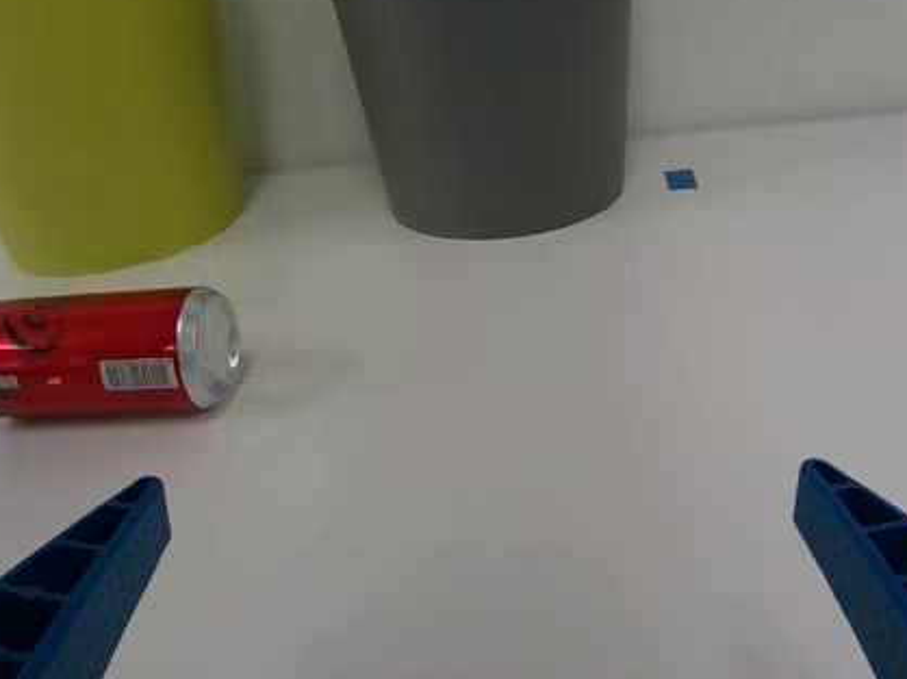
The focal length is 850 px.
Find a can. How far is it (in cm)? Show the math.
Location: (100, 356)
Endpoints: (100, 293), (105, 416)
Apparent span = √((105 - 100)² + (416 - 293)²) = 123 px
Real span ≈ 5.2 cm
Depth = focal length × real span / apparent span = 850 × 5.2 / 123 = 35.9 cm
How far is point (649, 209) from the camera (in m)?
0.522
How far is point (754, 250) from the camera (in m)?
0.454
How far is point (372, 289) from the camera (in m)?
0.465
